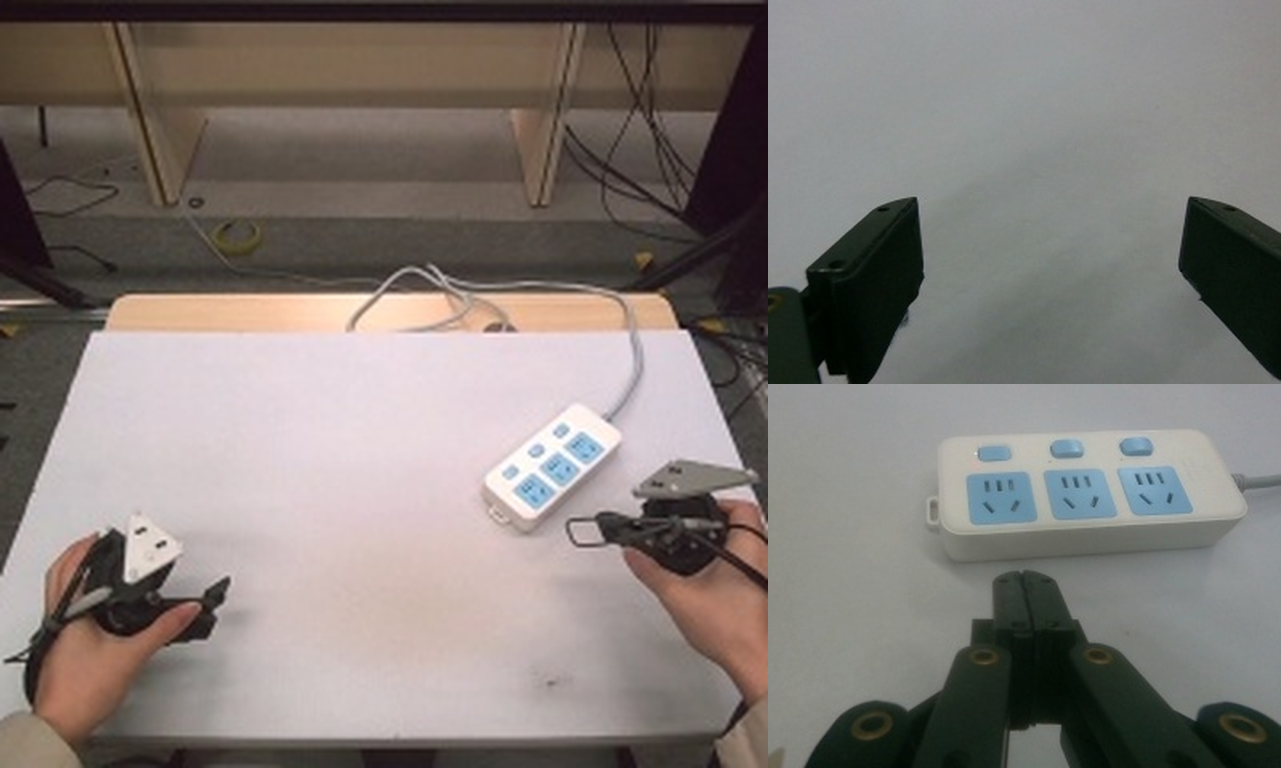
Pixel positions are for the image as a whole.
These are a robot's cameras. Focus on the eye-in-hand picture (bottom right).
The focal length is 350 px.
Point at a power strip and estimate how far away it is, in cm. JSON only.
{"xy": [1088, 494], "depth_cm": 18.7}
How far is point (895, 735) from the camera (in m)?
0.055
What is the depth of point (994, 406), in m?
0.261
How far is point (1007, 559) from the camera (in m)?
0.196
